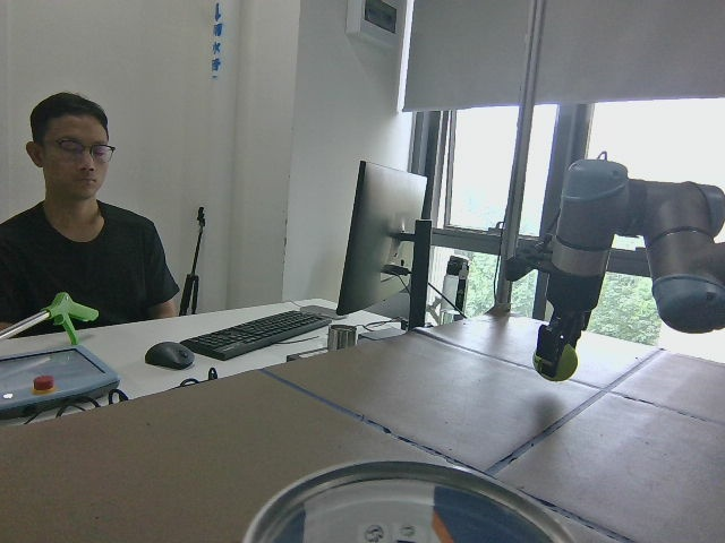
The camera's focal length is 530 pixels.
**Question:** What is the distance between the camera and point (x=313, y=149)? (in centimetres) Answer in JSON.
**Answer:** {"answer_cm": 255}

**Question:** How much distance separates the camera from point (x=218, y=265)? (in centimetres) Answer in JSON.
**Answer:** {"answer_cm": 273}

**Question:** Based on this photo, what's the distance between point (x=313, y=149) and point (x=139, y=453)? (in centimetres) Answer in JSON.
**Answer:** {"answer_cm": 215}

